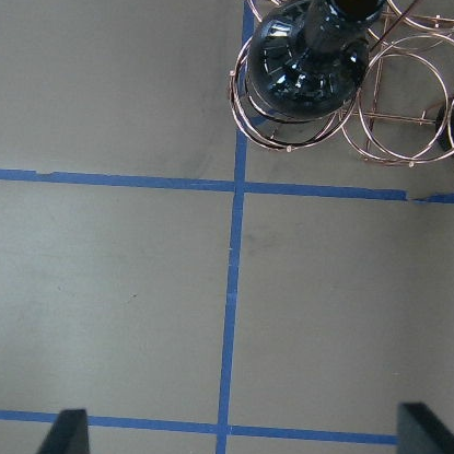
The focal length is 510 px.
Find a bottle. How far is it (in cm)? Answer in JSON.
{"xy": [310, 47], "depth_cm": 25.6}
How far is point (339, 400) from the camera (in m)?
0.493
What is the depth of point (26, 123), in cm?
47.1
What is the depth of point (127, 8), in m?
0.456
